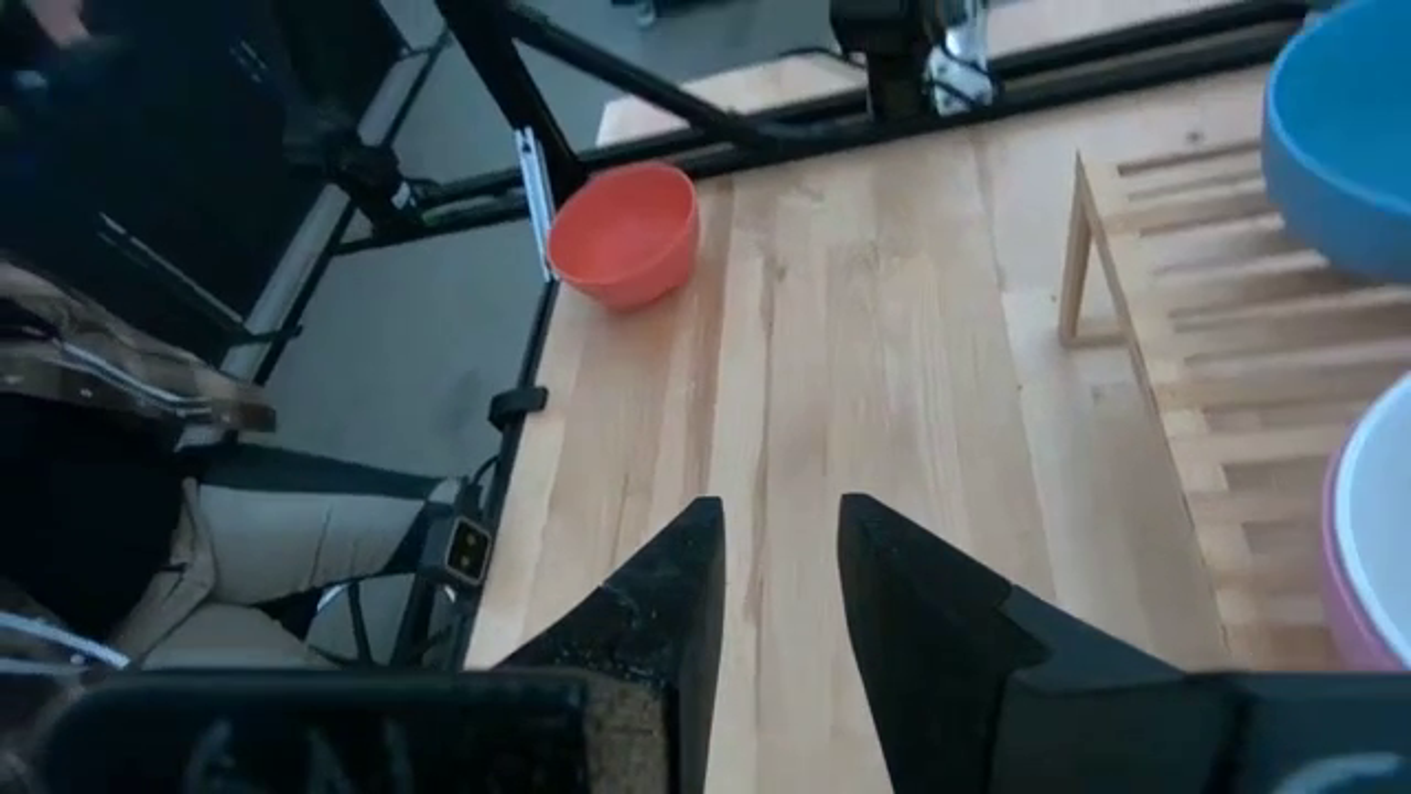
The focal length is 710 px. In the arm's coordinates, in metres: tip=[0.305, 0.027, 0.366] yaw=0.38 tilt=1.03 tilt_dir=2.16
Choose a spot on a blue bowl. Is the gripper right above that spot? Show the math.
Blue bowl: at (1339, 78)
Going straight down, the gripper lands: below the picture
Gap right in the picture ≈ 0.234 m
Gap up in the picture ≈ 0.252 m
Picture right, in the arm's axes = (cos(yaw), sin(yaw)) = (cos(0.38), sin(0.38)) = (0.929, 0.371)
Picture up, in the arm's axes = (-sin(yaw), cos(yaw)) = (-0.371, 0.929)
Move = gap right · picture right + gap up · picture up = 0.234 · (0.929, 0.371) + 0.252 · (-0.371, 0.929) = (0.124, 0.321) m
New position = tip + move = (0.305, 0.027) + (0.124, 0.321) = (0.429, 0.348) m
Distance to move = √(0.124² + 0.321²) = 0.344 m
Lined up (within 0.02 m)? 0.344 ≥ 0.02, so no
